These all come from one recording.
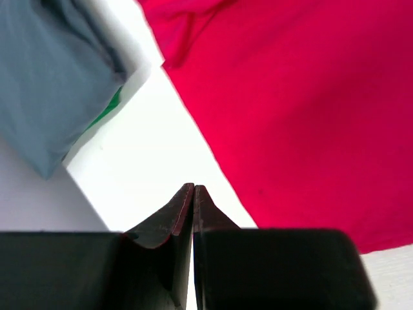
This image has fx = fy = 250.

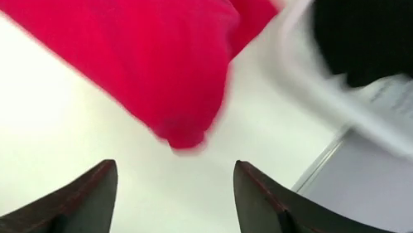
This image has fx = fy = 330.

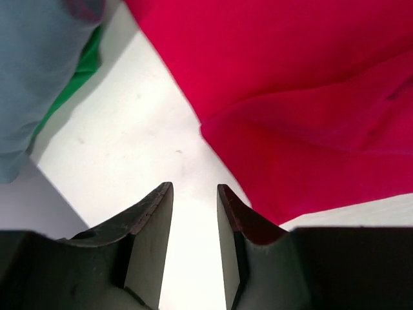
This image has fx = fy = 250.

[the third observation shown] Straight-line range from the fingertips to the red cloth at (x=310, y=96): 8.4 cm.
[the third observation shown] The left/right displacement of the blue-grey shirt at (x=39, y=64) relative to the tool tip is 8.6 cm to the left.
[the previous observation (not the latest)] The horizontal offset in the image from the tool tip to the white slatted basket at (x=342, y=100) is 22.0 cm to the right.
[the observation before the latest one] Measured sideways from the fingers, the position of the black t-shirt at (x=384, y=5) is 22.8 cm to the right.
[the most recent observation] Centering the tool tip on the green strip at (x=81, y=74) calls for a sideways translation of 8.7 cm to the left.
